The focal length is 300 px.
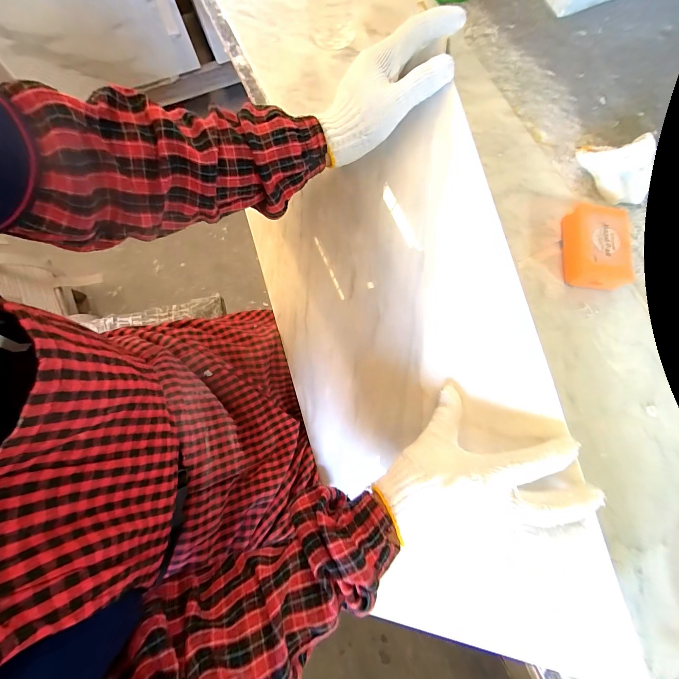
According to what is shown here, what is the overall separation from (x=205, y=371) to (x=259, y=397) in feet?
0.254

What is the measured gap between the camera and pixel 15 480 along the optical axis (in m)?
0.151

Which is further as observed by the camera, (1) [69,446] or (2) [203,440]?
(2) [203,440]

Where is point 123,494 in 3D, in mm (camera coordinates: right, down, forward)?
(-145, 104, 203)

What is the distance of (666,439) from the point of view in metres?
0.341

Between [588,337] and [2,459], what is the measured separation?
0.509 metres

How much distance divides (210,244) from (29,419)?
4.155 feet

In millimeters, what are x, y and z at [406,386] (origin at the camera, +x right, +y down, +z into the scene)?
(76, 54, 344)

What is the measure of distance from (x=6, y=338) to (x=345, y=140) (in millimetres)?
297

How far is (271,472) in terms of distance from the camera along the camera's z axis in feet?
1.274

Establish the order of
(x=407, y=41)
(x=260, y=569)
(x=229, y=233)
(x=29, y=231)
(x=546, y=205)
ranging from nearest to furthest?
(x=29, y=231) → (x=260, y=569) → (x=407, y=41) → (x=546, y=205) → (x=229, y=233)

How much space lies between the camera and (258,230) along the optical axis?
1.407ft

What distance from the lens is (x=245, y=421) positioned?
407 millimetres

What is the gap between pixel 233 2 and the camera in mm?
447

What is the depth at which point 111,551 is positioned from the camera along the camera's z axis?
17.6cm

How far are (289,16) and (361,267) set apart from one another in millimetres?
422

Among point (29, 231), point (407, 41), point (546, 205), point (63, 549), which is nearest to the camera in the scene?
point (63, 549)

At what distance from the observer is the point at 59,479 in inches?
6.69

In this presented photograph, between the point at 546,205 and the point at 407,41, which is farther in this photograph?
the point at 546,205

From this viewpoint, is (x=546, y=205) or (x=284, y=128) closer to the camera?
(x=284, y=128)

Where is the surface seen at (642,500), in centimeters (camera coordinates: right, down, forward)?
(33.0, 17.6, 33.0)

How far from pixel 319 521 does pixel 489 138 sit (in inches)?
19.77

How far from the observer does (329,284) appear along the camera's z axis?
38.1cm
